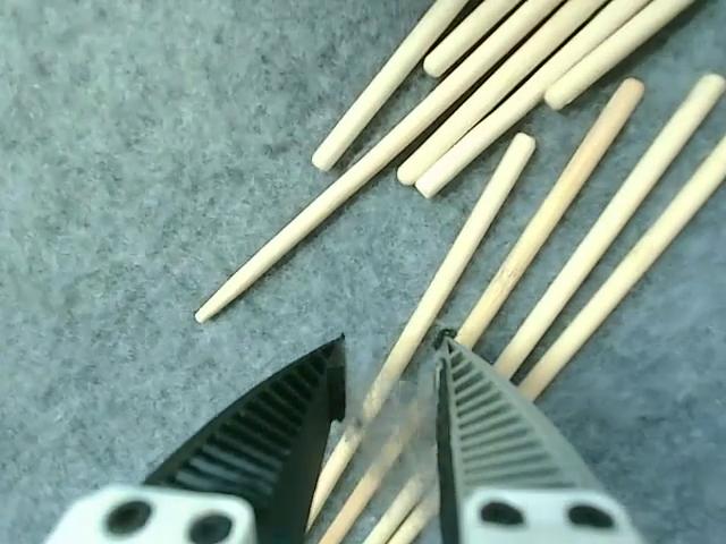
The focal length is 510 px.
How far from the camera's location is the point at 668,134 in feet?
0.383

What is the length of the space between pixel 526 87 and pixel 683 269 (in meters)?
0.060

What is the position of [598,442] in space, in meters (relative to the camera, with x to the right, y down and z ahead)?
(0.067, 0.049, 0.146)

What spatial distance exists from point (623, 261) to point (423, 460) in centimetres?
8.2

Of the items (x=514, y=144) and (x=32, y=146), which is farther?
(x=32, y=146)

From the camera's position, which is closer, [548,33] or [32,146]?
[548,33]

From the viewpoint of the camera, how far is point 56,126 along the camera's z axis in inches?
5.89

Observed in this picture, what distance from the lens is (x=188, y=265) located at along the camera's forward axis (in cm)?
15.4

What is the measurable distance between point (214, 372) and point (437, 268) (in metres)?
0.078

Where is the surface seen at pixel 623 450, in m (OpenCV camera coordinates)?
(0.074, 0.051, 0.146)

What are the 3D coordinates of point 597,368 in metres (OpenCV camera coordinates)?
(0.064, 0.027, 0.140)

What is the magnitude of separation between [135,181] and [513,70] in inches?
4.23

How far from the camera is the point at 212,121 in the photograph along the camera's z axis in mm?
141

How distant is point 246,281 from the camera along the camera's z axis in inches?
5.87

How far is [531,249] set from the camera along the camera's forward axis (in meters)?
0.130

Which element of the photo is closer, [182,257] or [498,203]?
[498,203]

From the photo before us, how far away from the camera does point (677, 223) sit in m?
0.121

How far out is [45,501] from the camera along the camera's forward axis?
19.3cm

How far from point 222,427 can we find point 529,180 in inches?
3.65

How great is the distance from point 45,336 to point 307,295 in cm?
9.3

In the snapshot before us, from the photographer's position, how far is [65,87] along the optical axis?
0.479ft
